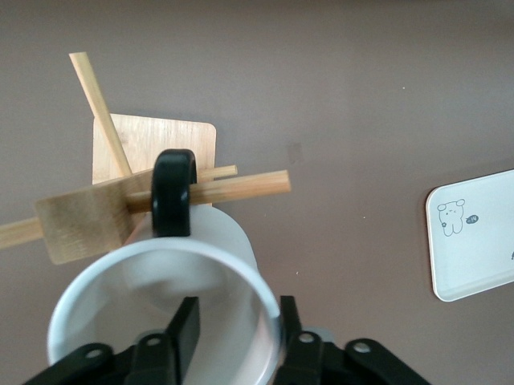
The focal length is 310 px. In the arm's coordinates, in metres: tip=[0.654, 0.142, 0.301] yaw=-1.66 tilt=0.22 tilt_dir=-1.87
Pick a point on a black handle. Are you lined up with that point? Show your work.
Black handle: pixel (175, 164)
Where the gripper would land: (232, 289)
Error right in the picture ≈ -0.028 m
Error up in the picture ≈ 0.080 m
Picture right, in the arm's axes = (cos(yaw), sin(yaw)) = (cos(-1.66), sin(-1.66)) = (-0.089, -0.996)
Picture up, in the arm's axes = (-sin(yaw), cos(yaw)) = (0.996, -0.089)
Move = error right * picture right + error up * picture up = -0.028 * (-0.089, -0.996) + 0.080 * (0.996, -0.089) = (0.082, 0.021) m
New position = tip + move = (0.654, 0.142) + (0.082, 0.021) = (0.736, 0.163) m
Length of the move = sqrt(0.082^2 + 0.021^2) = 0.085 m
Lined up (within 0.02 m)? 0.085 >= 0.02, so no
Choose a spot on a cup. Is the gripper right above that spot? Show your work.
Cup: pixel (127, 296)
Where the gripper would land: (232, 289)
Error right in the picture ≈ -0.062 m
Error up in the picture ≈ 0.005 m, ignoring height (the point only appears below the landing spot because of the viewpoint)
Picture right, in the arm's axes = (cos(yaw), sin(yaw)) = (cos(-1.66), sin(-1.66)) = (-0.089, -0.996)
Picture up, in the arm's axes = (-sin(yaw), cos(yaw)) = (0.996, -0.089)
Move = error right * picture right + error up * picture up = -0.062 * (-0.089, -0.996) + 0.005 * (0.996, -0.089) = (0.010, 0.061) m
New position = tip + move = (0.654, 0.142) + (0.010, 0.061) = (0.664, 0.203) m
Length of the move = sqrt(0.010^2 + 0.061^2) = 0.062 m
Lined up (within 0.02 m)? 0.062 >= 0.02, so no
